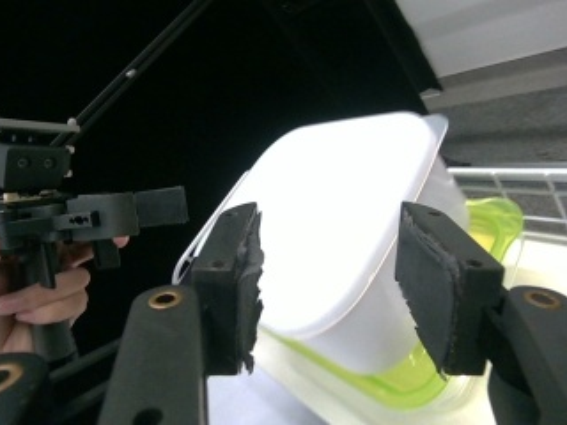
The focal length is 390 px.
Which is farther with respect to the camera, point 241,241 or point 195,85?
point 195,85

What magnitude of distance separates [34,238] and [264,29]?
1.292 m

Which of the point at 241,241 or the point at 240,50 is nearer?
the point at 241,241

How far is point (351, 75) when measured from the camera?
147.3 cm

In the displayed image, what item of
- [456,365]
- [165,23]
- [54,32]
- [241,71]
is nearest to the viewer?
[456,365]

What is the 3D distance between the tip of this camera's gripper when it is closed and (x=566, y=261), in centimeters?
16.1

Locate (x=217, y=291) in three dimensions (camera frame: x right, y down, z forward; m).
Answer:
(-0.012, 0.015, 0.073)

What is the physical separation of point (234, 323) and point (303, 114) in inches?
58.64

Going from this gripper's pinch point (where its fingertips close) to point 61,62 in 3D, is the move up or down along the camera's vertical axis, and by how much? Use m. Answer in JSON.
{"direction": "up", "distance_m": 0.400}

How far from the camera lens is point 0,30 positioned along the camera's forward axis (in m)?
0.948

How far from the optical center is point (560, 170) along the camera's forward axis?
174 mm

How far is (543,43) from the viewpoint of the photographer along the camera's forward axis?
1.446m

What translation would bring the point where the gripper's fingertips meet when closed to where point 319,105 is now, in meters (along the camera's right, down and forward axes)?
(0.133, -0.434, 1.419)

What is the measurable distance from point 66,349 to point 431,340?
0.273 m

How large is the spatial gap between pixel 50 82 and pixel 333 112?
0.989 metres

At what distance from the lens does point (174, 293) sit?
7.2 centimetres

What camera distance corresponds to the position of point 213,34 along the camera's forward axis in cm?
123.9

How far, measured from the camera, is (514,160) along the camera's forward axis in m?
1.373

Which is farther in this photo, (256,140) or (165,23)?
(256,140)

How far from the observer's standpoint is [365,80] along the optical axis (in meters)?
1.463

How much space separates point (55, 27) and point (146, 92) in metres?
0.263

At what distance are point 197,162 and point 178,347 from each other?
127.5cm

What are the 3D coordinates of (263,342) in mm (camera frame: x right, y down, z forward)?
(-16, 103, 306)

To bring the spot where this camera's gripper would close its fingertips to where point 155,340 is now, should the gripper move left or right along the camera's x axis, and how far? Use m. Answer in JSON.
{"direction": "left", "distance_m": 0.033}

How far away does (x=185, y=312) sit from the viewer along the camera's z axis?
0.067 meters

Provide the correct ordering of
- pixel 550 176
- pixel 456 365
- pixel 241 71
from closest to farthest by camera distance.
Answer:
pixel 456 365 → pixel 550 176 → pixel 241 71

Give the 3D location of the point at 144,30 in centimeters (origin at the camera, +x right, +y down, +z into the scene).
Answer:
(-40.2, -52.7, 112.5)
